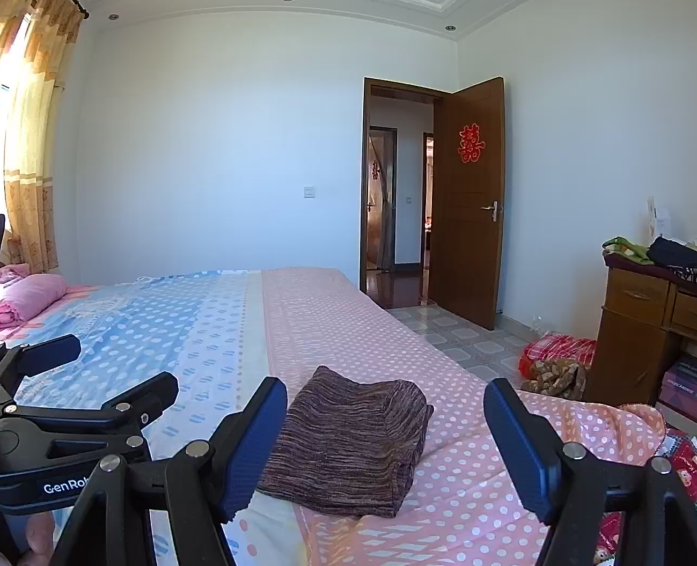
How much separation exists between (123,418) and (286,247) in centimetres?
256.2

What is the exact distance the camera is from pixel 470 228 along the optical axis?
8.476ft

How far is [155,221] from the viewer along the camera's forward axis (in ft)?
7.43

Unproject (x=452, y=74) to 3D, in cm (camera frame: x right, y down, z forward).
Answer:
(95.6, -205.8, 264.2)

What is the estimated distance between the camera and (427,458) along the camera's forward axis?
1.247 feet

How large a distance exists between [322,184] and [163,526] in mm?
2559

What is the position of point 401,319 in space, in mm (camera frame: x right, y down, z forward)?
(460, 317, 2826)

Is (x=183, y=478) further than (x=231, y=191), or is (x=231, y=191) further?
(x=231, y=191)

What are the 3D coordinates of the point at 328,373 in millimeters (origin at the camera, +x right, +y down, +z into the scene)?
(-36, 156, 558)

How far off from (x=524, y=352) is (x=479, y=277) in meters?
0.94

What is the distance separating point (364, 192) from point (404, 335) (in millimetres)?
2052

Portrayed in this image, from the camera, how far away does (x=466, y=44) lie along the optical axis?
2402 millimetres

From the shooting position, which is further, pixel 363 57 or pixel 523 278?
pixel 363 57

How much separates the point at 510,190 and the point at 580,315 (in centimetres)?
107.6

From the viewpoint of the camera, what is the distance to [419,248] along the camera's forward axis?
4.70 meters

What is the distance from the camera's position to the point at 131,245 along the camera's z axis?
2.23 m

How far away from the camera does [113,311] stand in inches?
38.92

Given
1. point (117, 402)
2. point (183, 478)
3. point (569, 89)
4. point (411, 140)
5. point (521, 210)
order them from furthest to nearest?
point (411, 140) > point (521, 210) > point (569, 89) > point (117, 402) > point (183, 478)

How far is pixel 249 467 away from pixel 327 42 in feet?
10.14

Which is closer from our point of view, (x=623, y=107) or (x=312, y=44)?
(x=623, y=107)

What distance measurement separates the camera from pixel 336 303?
3.645ft

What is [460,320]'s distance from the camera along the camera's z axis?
271.6 centimetres

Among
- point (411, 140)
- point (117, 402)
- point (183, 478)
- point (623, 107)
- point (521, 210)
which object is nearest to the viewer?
point (183, 478)
